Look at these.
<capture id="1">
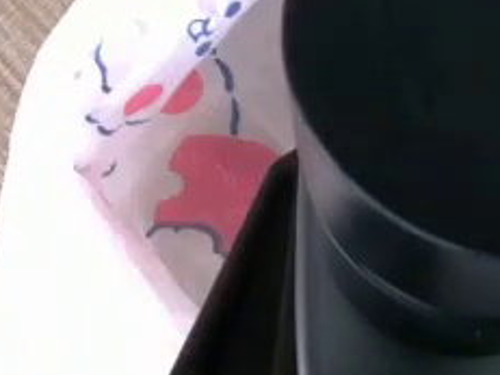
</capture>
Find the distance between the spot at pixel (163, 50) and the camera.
about 17.2 cm
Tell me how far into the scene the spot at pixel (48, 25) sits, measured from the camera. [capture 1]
about 24.5 cm
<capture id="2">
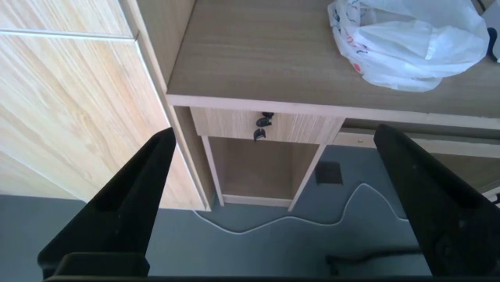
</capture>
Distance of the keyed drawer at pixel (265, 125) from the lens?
about 49.4 cm
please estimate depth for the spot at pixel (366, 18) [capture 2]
about 56.6 cm
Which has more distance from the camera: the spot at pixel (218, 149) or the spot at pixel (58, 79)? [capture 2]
the spot at pixel (218, 149)
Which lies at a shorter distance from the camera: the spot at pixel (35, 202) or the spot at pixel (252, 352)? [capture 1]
the spot at pixel (252, 352)
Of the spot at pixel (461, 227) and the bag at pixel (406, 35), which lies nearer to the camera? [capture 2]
the spot at pixel (461, 227)
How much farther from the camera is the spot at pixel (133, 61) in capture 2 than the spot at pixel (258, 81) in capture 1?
13.4 cm
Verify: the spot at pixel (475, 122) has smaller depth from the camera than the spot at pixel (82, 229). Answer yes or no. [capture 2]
no
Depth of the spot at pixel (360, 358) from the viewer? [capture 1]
about 7.2 cm
